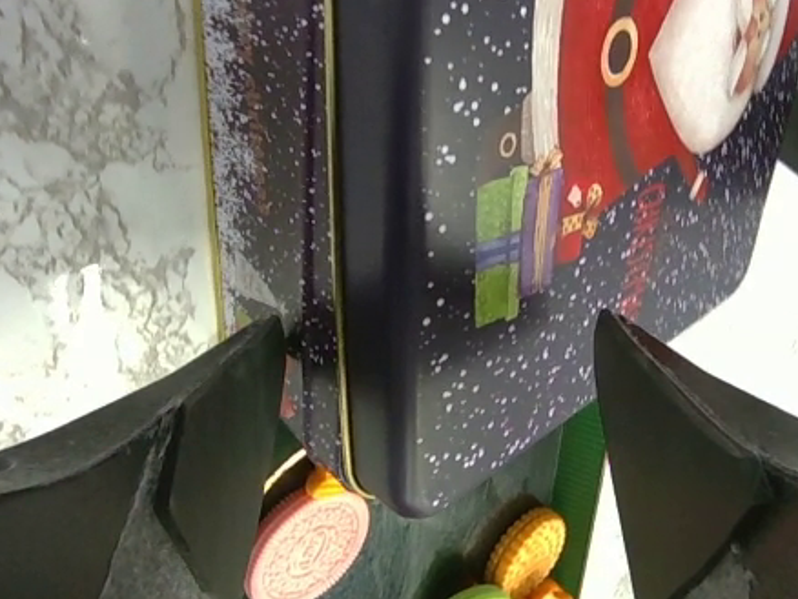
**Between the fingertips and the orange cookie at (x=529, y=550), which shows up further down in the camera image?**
The orange cookie at (x=529, y=550) is further down in the camera image.

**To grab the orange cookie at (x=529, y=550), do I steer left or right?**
Right, as far as I can tell.

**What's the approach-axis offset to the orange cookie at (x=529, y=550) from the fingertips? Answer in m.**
0.019m.

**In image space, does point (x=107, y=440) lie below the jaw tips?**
Yes.

